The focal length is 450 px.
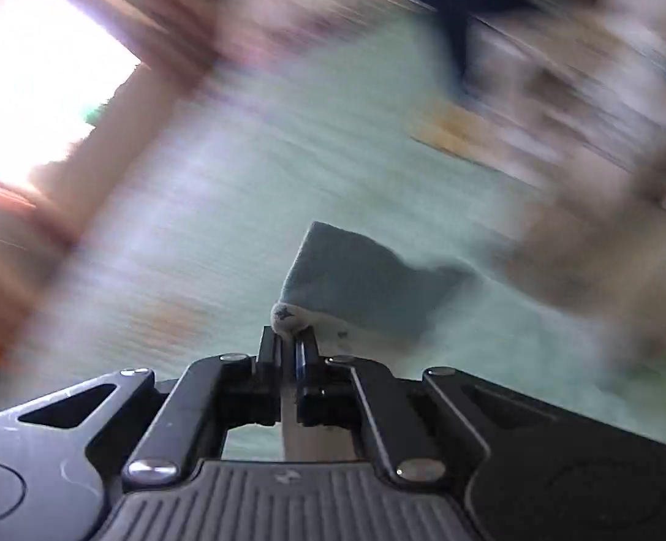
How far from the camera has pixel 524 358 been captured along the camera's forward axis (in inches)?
8.42

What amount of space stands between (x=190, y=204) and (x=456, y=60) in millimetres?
633

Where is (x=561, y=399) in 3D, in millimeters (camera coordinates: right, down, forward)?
(106, 61, 188)

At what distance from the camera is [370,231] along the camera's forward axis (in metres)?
0.37

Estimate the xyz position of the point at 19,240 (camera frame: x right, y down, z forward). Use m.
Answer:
(-1.567, -0.119, 1.908)

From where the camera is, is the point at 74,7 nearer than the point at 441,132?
No

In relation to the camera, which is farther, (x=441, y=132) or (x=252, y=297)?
(x=252, y=297)

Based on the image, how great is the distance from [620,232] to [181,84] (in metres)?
2.19

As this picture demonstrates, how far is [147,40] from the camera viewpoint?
1.85 m

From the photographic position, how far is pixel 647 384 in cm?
15.8

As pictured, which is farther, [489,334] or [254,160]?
[254,160]

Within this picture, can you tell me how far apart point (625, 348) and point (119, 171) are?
2318mm

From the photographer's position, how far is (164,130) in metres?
2.11

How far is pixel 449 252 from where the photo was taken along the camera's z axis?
0.29 metres

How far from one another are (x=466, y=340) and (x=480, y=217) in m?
0.09

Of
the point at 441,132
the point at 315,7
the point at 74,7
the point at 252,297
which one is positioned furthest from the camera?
the point at 74,7

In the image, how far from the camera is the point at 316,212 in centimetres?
45.6

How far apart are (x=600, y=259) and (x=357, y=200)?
0.832 feet

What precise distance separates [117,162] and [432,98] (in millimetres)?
2067

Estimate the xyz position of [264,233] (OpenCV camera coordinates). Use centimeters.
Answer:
(-7.8, -4.2, 51.6)

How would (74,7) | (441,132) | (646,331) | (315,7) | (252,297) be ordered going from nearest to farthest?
(646,331) → (441,132) → (252,297) → (315,7) → (74,7)

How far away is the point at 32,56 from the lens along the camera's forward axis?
2057mm

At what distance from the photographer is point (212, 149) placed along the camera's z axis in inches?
38.65
